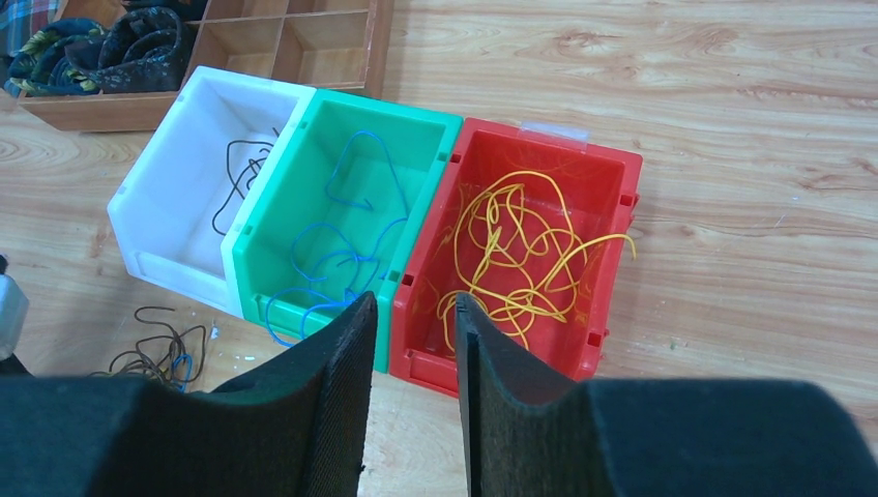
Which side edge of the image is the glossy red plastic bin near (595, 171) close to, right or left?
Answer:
right
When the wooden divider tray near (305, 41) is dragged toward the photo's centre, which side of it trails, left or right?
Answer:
left
